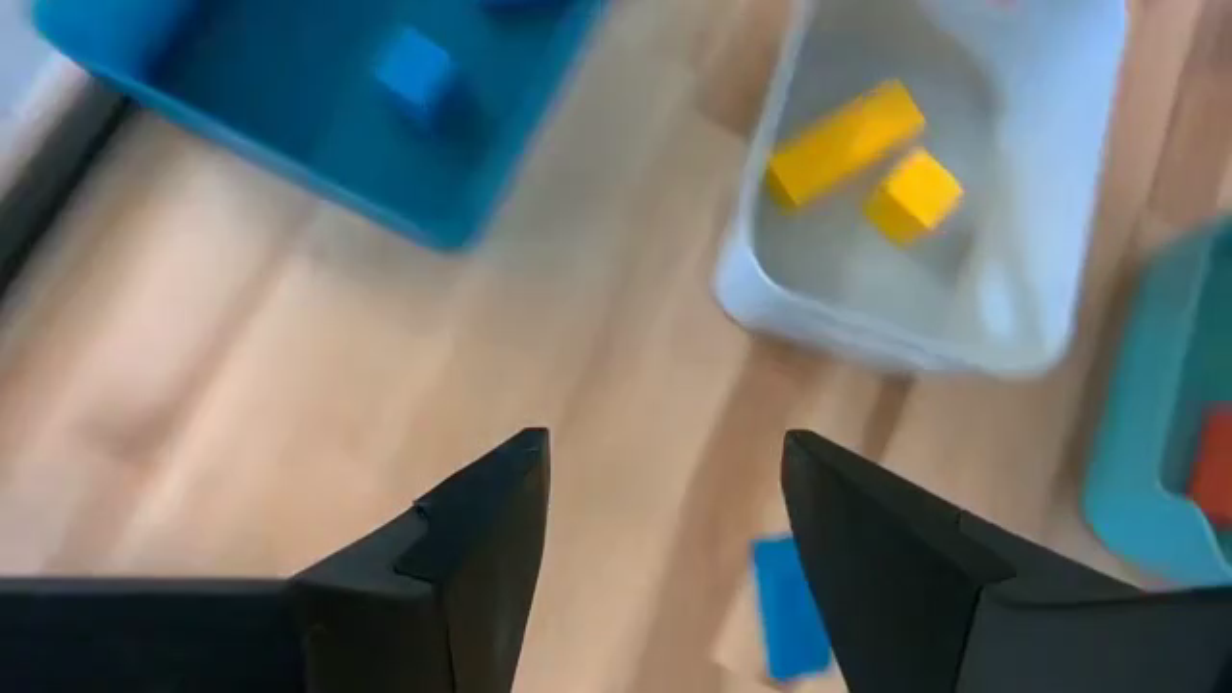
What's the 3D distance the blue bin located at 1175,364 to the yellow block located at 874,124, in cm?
18.1 centimetres.
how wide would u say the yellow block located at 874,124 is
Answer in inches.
1.3 inches.
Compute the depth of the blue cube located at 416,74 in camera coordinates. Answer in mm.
285 millimetres.
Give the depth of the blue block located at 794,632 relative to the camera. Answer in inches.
11.8 inches.
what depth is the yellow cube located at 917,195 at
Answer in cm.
30.9 centimetres.
